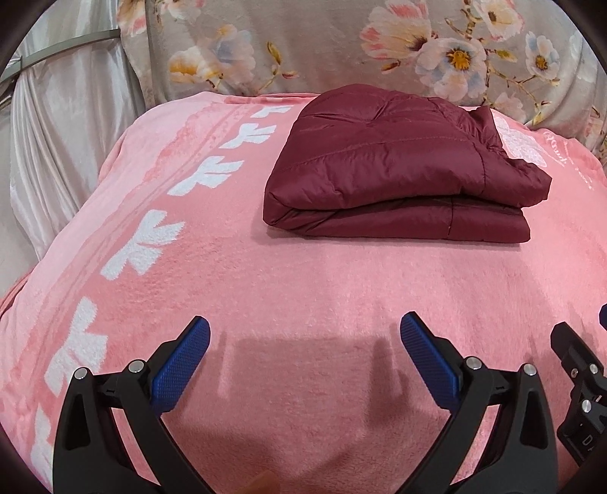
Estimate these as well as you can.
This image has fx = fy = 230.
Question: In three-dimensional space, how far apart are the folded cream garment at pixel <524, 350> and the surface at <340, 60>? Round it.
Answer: I can't see the folded cream garment here.

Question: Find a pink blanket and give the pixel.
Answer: <304, 289>

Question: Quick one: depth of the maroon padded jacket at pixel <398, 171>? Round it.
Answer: Close to 0.14 m.

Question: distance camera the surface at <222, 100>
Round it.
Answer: About 0.54 m.

